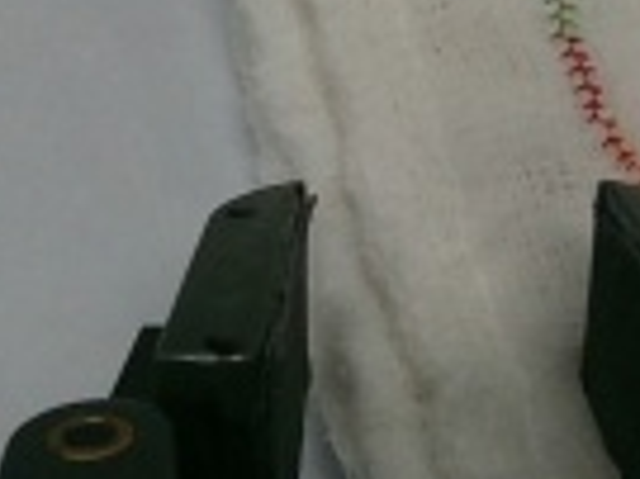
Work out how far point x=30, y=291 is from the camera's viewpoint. Roughly 12.6 cm from the viewpoint.
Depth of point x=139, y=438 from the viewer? 6.7 cm.
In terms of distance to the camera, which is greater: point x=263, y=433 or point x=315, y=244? Point x=315, y=244 is the farther one.
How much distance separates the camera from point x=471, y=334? I'd say 9.7 cm.
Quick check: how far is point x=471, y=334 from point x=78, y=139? Roughly 6.4 cm in a straight line.
